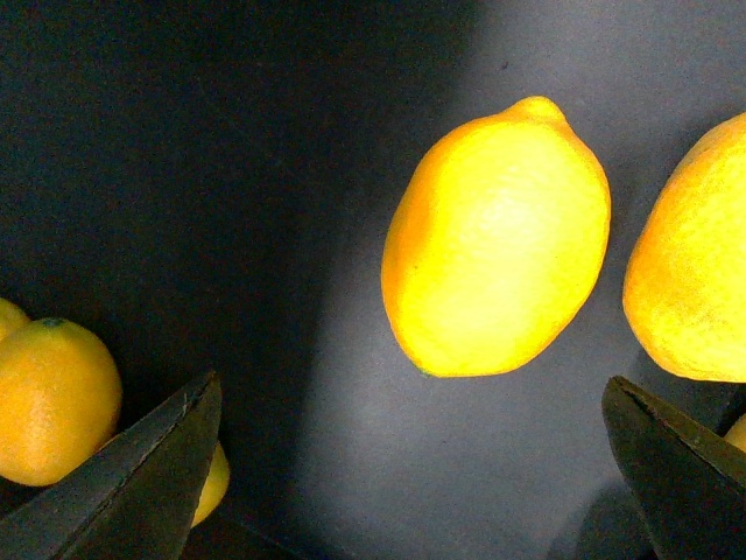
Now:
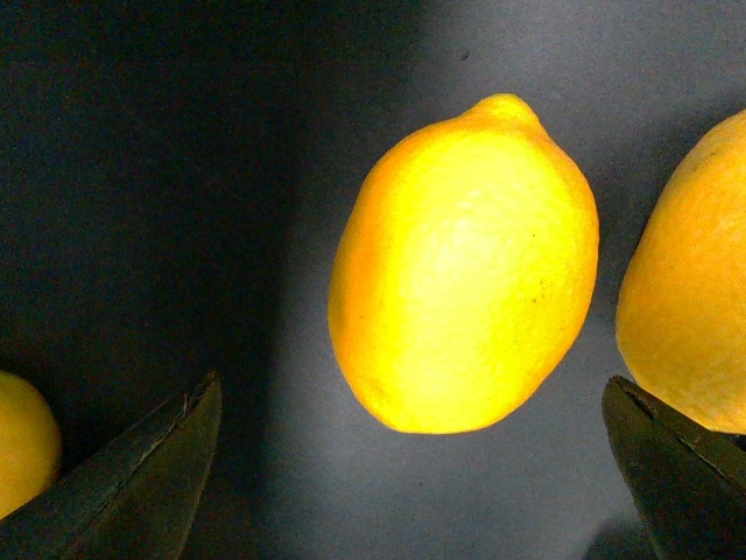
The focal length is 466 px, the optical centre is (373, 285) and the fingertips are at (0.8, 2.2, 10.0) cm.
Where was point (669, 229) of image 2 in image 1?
[668, 210]
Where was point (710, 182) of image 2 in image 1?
[702, 172]
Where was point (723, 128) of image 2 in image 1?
[717, 130]
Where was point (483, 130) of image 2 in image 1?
[520, 123]
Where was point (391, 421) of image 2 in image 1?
[426, 366]
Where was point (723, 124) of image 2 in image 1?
[717, 127]
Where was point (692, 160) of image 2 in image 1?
[691, 155]
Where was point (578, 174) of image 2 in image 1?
[596, 163]
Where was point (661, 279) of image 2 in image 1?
[660, 249]
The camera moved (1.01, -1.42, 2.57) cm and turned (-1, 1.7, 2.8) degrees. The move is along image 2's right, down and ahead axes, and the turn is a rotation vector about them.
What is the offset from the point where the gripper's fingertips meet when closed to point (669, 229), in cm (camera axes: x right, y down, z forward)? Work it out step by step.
Same point in image 1: (668, 210)
Lens distortion: small
With the camera's turn undone = (668, 210) rotated by (1, -1.7, -2.8) degrees = (646, 189)
Shift in y = 189 − 229 = -40 px
Pixels from centre = 189 − 285 = -96 px
Depth = (focal length × move down − pixels from centre × move ahead) / shift = (466 × (-1.42) − (-96) × 2.57) / (-40) = (-661.72 − (-246.72)) / (-40) = -415 / (-40) = 10.4 cm
Right of the camera = (x − centre x) × depth / focal length = (669 − 373) × 10.4 / 466 = 6.6 cm
Down from the camera = (y − centre y) × depth / focal length = (229 − 285) × 10.4 / 466 = -1.2 cm
Offset = (right, down, depth) − fingertips = (6.6, -1.2, 10.4) − (0.8, 2.2, 10.0) = (5.8, -3.4, 0.4) cm
Between the fingers? no
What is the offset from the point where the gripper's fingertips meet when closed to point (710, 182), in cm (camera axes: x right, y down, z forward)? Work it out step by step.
Same point in image 1: (702, 172)
Lens distortion: small
With the camera's turn undone = (702, 172) rotated by (1, -1.7, -2.8) degrees = (677, 150)
Shift in x = 677 − 710 = -33 px
Pixels from centre = 677 − 373 = 304 px
Depth = (focal length × move right − pixels from centre × move ahead) / shift = (466 × 1.01 − 304 × 2.57) / (-33) = (470.66 − 781.28) / (-33) = -310.62 / (-33) = 9.4 cm
Right of the camera = (x − centre x) × depth / focal length = (710 − 373) × 9.4 / 466 = 6.8 cm
Down from the camera = (y − centre y) × depth / focal length = (182 − 285) × 9.4 / 466 = -2.1 cm
Offset = (right, down, depth) − fingertips = (6.8, -2.1, 9.4) − (0.8, 2.2, 10.0) = (6.0, -4.3, -0.6) cm
Between the fingers? no
